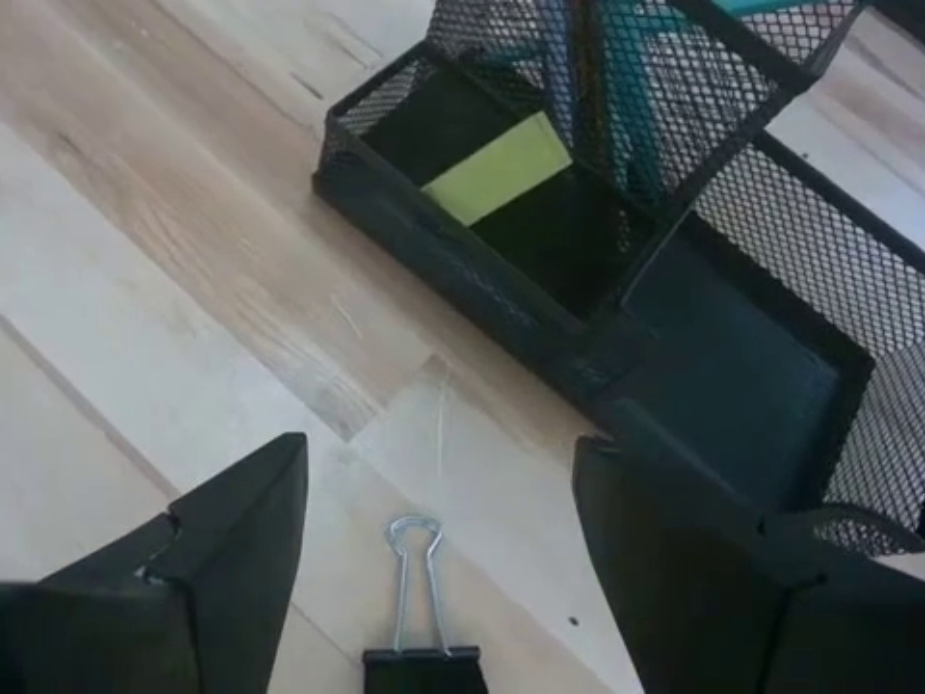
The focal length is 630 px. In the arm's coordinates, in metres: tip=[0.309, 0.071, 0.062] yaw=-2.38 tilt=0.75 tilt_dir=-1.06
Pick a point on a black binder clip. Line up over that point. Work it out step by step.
Black binder clip: pixel (401, 662)
Where the gripper would land: (357, 510)
Error right in the picture: about 0.012 m
Error up in the picture: about -0.041 m
Picture right, in the arm's axes = (cos(yaw), sin(yaw)) = (cos(-2.38), sin(-2.38)) = (-0.724, -0.690)
Picture up, in the arm's axes = (-sin(yaw), cos(yaw)) = (0.690, -0.724)
Move = error right * picture right + error up * picture up = 0.012 * (-0.724, -0.690) + (-0.041) * (0.690, -0.724) = (-0.037, 0.021) m
New position = tip + move = (0.309, 0.071) + (-0.037, 0.021) = (0.272, 0.092) m
Length of the move = sqrt((-0.037)^2 + 0.021^2) = 0.043 m
Lined up before the move (within 0.02 m)? 0.043 >= 0.02, so no
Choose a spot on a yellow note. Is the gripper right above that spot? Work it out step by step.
Yellow note: pixel (521, 160)
Where the gripper would land: (357, 510)
Error right in the picture: about 0.050 m
Error up in the picture: about 0.113 m
Picture right, in the arm's axes = (cos(yaw), sin(yaw)) = (cos(-2.38), sin(-2.38)) = (-0.724, -0.690)
Picture up, in the arm's axes = (-sin(yaw), cos(yaw)) = (0.690, -0.724)
Move = error right * picture right + error up * picture up = 0.050 * (-0.724, -0.690) + 0.113 * (0.690, -0.724) = (0.042, -0.116) m
New position = tip + move = (0.309, 0.071) + (0.042, -0.116) = (0.351, -0.045) m
Length of the move = sqrt(0.042^2 + (-0.116)^2) = 0.123 m
Lined up (within 0.02 m)? 0.123 >= 0.02, so no
